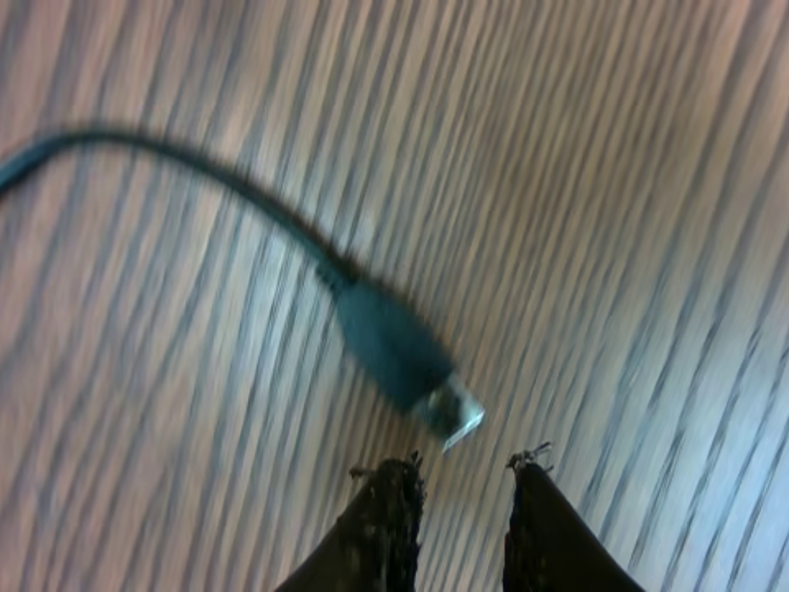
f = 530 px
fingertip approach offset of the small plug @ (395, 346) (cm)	3.1
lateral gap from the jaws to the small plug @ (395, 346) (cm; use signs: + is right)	-1.7
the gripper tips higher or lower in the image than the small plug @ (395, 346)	lower
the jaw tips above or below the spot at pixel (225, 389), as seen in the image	below
